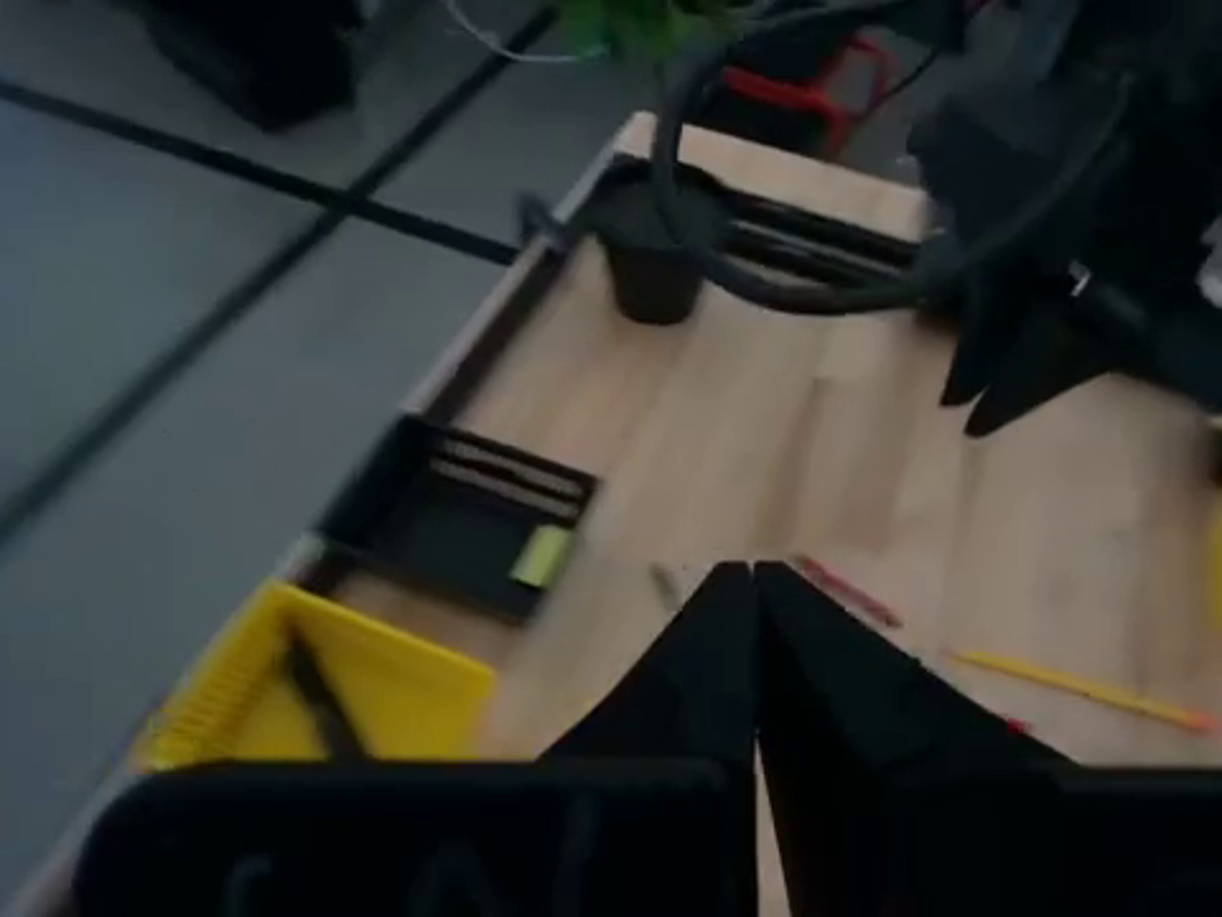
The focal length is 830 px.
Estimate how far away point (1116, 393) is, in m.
0.72
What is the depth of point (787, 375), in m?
0.69
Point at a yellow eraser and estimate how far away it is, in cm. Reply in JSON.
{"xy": [543, 551], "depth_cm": 56.2}
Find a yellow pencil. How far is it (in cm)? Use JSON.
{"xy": [1195, 722], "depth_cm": 53.9}
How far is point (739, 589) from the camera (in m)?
0.10
